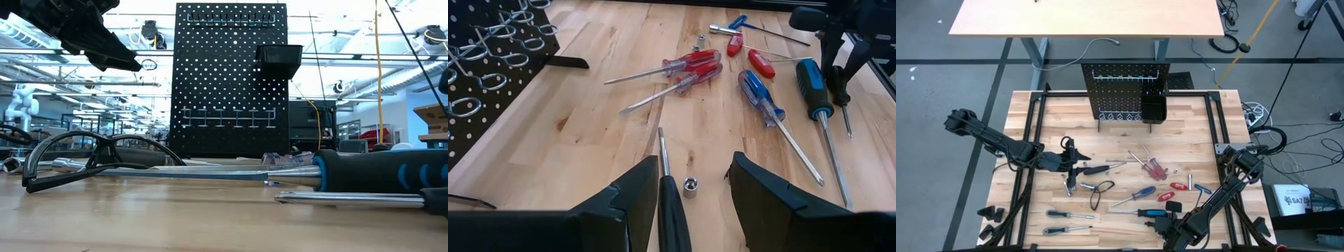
Which ways, and how much each, should the gripper shift so its fingertips land on the dark-handled screwdriver at (671, 203)?
Options: left by 13 mm, then up by 93 mm, then forward by 92 mm | left by 13 mm, then down by 93 mm, then forward by 92 mm
=> left by 13 mm, then down by 93 mm, then forward by 92 mm
